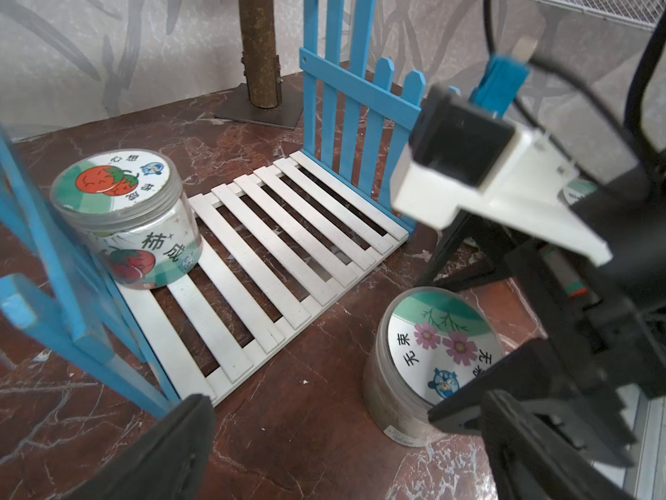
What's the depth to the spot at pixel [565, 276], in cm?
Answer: 11.2 centimetres.
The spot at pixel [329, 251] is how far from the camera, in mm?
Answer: 311 millimetres.
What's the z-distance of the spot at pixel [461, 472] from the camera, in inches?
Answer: 8.2 inches.
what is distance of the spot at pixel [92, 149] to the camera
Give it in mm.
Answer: 424 millimetres.
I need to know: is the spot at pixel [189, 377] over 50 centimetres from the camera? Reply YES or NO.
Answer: NO.
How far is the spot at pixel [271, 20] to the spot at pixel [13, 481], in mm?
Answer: 563 millimetres.
